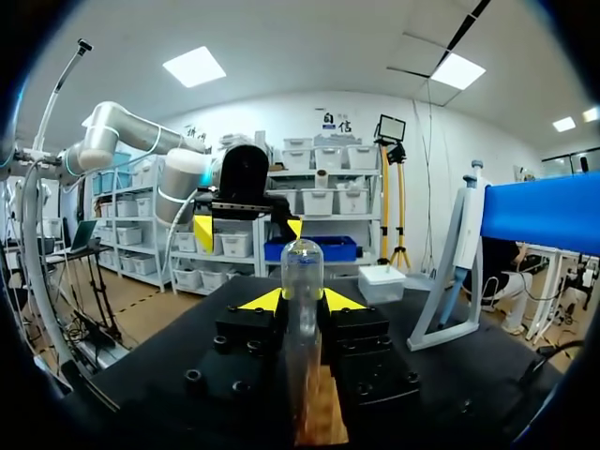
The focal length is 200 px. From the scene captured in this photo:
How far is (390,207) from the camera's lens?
7.206ft

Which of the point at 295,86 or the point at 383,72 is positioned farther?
the point at 295,86

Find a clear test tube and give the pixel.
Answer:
(303, 281)

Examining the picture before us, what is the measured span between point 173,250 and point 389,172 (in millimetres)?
2781

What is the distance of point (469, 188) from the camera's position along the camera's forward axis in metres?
0.18

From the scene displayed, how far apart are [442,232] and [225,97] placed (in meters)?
3.52

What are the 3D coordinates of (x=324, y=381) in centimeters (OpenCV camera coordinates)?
(2.8, 21.5, 19.6)

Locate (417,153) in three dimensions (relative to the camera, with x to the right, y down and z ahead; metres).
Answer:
(1.496, -0.864, 2.192)

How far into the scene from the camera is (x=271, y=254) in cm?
179.0

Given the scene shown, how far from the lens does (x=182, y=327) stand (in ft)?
1.02

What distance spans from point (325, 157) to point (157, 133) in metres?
1.53

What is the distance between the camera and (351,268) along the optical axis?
2.13 m

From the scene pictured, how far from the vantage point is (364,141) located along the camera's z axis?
2247 mm

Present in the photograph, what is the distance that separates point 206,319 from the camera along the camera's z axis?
1.199 ft

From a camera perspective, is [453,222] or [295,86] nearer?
[453,222]

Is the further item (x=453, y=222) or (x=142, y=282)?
(x=142, y=282)

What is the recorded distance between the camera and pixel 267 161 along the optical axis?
0.895 feet

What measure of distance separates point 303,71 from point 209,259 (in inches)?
92.78
